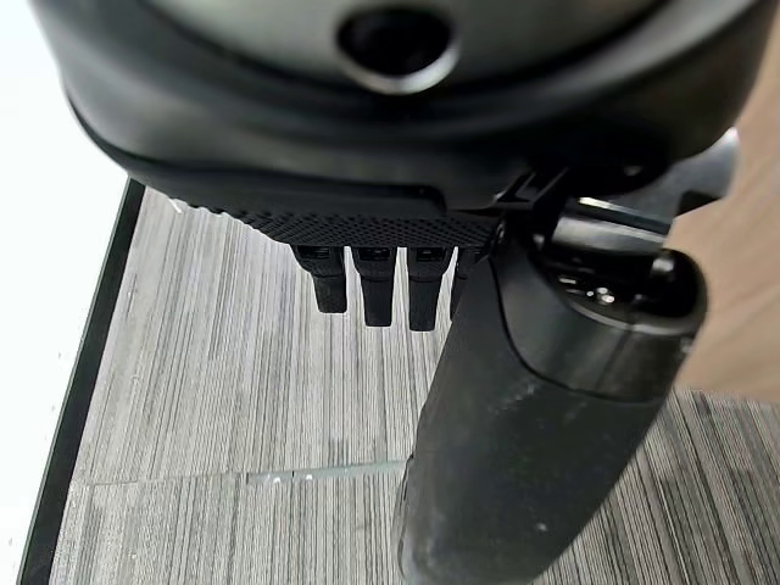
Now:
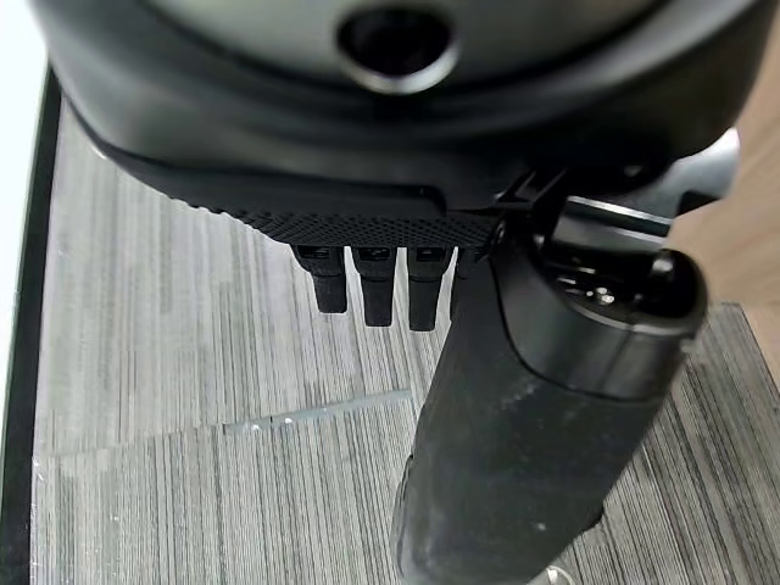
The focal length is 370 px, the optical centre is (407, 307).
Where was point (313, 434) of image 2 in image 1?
[331, 495]
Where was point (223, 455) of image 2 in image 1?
[243, 505]
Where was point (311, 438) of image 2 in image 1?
[328, 499]
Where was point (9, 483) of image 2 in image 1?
[44, 506]
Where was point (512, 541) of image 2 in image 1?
on the gripper
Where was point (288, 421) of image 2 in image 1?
[308, 477]
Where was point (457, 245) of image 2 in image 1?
on the gripper
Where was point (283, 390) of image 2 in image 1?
[308, 445]
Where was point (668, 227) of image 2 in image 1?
on the gripper
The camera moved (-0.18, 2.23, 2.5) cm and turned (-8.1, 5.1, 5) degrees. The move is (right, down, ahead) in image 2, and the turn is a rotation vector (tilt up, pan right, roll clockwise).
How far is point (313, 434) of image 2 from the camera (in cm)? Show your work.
Same point in image 1: (331, 495)
Lens distortion: small
Corrected for the turn = (331, 495) rotated by (8.1, -5.1, -5) degrees = (316, 443)
Parallax in y = 443 − 434 = 9 px, too small to triangulate
Estimated depth ≈ 56.5 cm
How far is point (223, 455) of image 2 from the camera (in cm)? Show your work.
Same point in image 1: (243, 505)
Lens distortion: small
Corrected for the turn = (243, 505) rotated by (8.1, -5.1, -5) degrees = (230, 463)
Parallax in y = 463 − 455 = 8 px, too small to triangulate
Estimated depth ≈ 56.5 cm
